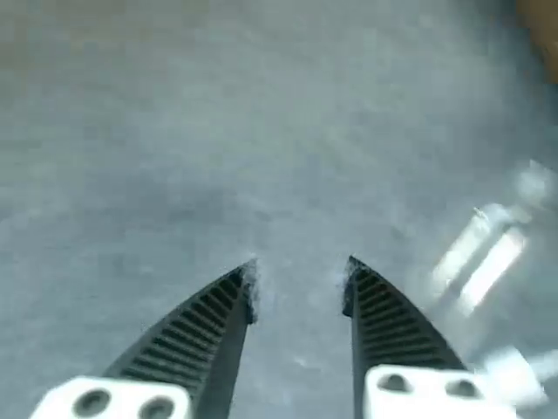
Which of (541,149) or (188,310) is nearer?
(188,310)

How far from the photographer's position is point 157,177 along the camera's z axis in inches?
10.85

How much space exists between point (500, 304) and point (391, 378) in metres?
0.153

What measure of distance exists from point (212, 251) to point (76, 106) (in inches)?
6.47

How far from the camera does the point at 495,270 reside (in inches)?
7.97

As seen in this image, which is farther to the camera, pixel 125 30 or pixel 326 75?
pixel 125 30

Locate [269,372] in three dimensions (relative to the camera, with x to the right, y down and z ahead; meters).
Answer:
(-0.005, 0.098, 0.237)

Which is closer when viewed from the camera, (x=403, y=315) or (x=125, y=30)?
(x=403, y=315)

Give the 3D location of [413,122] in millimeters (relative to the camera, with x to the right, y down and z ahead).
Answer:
(76, -49, 222)

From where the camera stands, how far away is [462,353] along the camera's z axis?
20.5 centimetres

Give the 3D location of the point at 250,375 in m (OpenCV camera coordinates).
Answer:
(-0.017, 0.101, 0.240)

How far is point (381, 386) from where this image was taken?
0.076 meters

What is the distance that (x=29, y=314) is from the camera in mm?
302

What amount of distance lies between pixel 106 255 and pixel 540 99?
285mm

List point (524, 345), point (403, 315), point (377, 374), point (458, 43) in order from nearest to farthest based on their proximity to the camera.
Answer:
point (377, 374)
point (403, 315)
point (524, 345)
point (458, 43)

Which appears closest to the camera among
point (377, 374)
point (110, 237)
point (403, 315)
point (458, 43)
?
point (377, 374)

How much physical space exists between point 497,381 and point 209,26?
277mm

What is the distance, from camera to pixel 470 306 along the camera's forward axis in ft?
0.673

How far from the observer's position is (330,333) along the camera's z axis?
0.227 m

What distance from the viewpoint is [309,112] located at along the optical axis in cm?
24.4

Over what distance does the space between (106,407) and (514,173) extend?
20.9 cm

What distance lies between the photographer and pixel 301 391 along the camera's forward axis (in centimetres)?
23.0

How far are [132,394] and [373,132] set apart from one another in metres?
0.193
